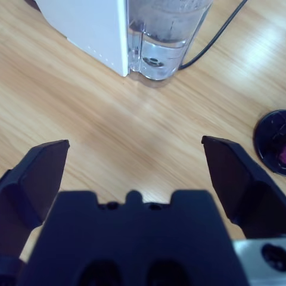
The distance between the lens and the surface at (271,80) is 32 centimeters.
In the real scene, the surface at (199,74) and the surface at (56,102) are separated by 25 centimeters, point to point.
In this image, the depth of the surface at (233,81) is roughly 32 centimeters.
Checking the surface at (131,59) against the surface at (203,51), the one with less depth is the surface at (131,59).
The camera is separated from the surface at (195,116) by 30 centimeters.
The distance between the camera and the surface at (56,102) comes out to 29 centimeters.
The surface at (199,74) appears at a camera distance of 32 centimeters.
